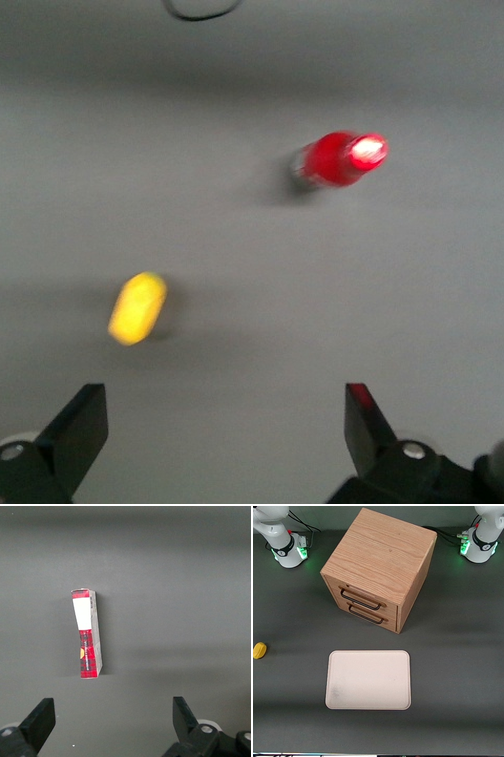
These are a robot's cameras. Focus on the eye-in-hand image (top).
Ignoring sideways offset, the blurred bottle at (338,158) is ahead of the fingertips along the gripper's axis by 183 millimeters.
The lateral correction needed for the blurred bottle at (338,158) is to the right.
